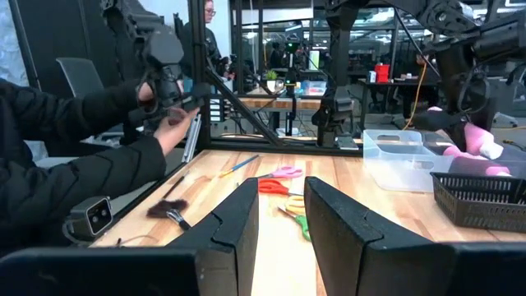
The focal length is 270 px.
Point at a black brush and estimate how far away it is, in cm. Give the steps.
Position in the image: (158, 210)
Edge pixels: (148, 210), (185, 208)
Apparent size = sqrt((185 - 148)**2 + (210 - 208)**2) = 37 px
True size ~ 6.3 cm
Distance from the camera = focal length * true size / apparent size = 270 * 6.3 / 37 = 46.0 cm
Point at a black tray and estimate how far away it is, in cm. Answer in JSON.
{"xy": [473, 192], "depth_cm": 49.0}
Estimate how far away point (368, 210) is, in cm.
7.7
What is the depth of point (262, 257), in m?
0.364
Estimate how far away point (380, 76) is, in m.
4.170
